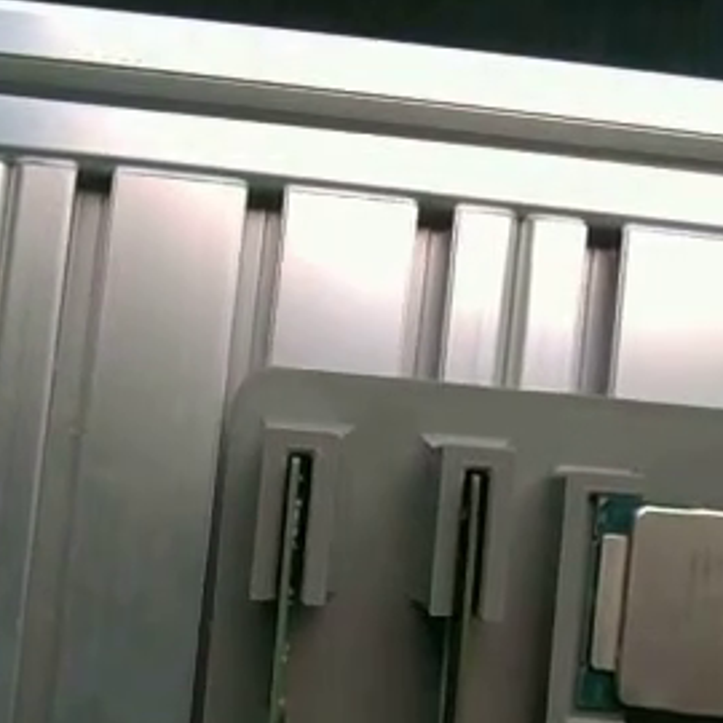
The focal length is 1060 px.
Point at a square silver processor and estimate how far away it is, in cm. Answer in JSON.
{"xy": [716, 579], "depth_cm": 22.2}
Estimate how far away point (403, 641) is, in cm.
23.4
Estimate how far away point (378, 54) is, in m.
0.247
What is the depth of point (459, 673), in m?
0.207
